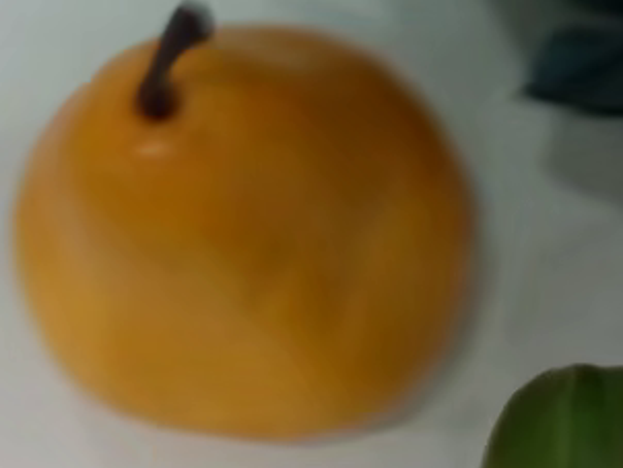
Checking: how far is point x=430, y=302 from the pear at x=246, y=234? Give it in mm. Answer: ~44 millimeters
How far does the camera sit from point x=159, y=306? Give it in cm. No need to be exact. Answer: ~20 centimeters
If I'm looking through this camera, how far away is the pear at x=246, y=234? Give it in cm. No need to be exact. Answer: ~19 centimeters
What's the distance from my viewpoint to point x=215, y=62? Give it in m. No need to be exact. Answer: ~0.19 meters
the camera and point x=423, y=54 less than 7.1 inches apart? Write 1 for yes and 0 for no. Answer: 0
